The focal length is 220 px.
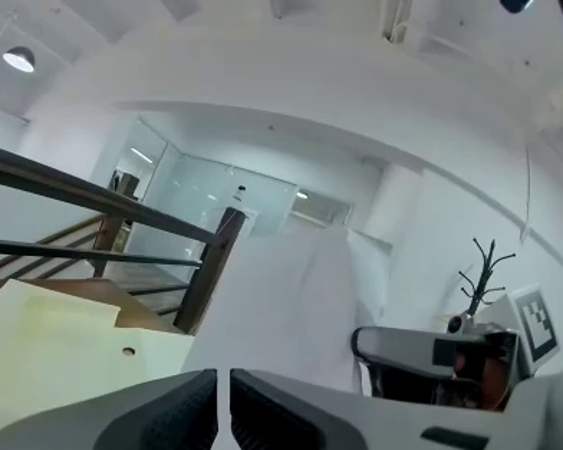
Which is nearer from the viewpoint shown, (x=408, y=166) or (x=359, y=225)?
(x=408, y=166)

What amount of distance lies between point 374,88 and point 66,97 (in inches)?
166.36

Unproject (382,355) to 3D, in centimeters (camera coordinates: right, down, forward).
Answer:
(7.5, 8.6, 13.4)

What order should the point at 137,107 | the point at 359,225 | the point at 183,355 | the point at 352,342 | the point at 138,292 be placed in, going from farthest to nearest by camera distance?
the point at 359,225 → the point at 137,107 → the point at 138,292 → the point at 183,355 → the point at 352,342

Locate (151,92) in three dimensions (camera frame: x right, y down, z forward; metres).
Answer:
(-1.384, -1.618, 2.103)

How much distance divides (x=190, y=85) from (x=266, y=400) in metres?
2.666

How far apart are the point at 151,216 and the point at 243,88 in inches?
67.60

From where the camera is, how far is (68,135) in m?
2.249

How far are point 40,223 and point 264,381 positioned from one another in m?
2.414

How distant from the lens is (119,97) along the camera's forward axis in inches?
85.39

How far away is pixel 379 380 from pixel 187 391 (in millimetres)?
139

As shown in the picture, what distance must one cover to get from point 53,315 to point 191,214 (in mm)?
3779

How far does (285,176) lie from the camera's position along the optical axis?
3.793m

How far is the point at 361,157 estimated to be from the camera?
11.983 ft

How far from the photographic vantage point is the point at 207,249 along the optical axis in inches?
57.78

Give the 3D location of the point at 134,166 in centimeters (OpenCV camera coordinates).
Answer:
(-248.3, -114.6, 324.1)

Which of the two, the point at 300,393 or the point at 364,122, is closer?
the point at 300,393

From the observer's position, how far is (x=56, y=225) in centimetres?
138.6

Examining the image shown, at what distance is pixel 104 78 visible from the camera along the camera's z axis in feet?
7.332

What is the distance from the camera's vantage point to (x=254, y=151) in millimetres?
3810

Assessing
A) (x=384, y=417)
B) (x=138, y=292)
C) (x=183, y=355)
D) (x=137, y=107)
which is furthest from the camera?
(x=137, y=107)

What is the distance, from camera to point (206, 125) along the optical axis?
12.095ft

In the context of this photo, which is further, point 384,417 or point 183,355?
point 183,355
